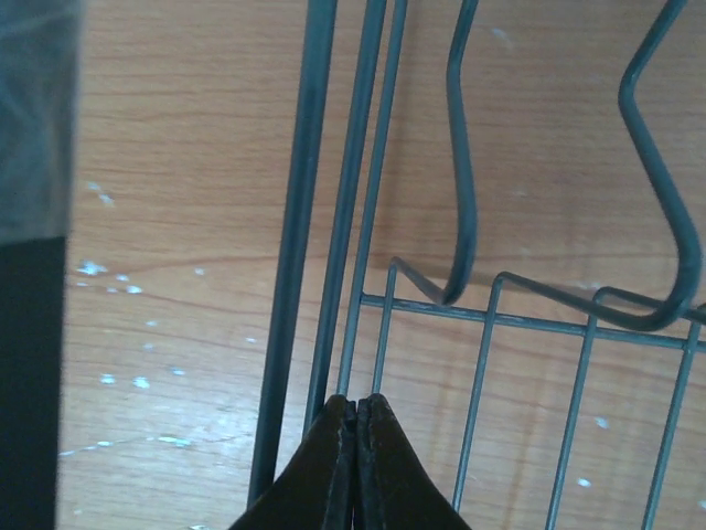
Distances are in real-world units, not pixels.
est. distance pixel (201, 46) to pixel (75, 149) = 53 millimetres
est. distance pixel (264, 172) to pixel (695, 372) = 156 millimetres
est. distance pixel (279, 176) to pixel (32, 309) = 99 millimetres
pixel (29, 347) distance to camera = 151 millimetres
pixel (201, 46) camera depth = 132 millimetres
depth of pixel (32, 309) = 149 millimetres
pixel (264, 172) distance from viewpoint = 137 millimetres
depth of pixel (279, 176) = 137 millimetres
